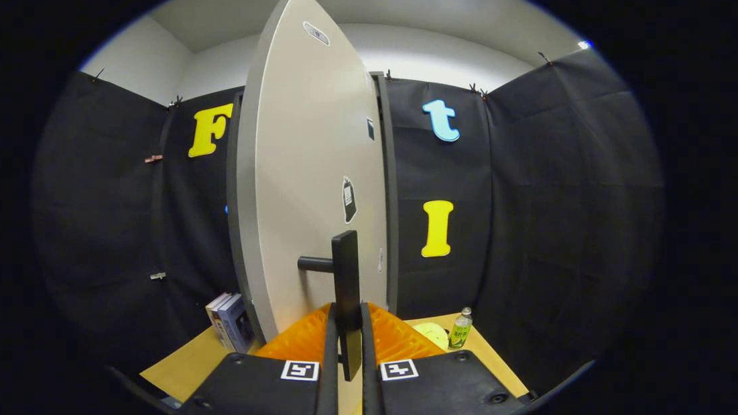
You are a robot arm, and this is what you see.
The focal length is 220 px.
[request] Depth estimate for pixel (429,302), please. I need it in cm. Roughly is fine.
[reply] Around 81 centimeters
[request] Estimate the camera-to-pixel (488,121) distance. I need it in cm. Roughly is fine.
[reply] Around 81 centimeters
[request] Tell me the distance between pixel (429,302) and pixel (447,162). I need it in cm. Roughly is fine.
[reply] Around 65 centimeters
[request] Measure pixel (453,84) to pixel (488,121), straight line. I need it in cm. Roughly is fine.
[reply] Around 26 centimeters
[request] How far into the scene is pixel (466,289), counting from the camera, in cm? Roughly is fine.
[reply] Around 81 centimeters
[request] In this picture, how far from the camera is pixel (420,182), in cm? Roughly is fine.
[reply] Around 79 centimeters
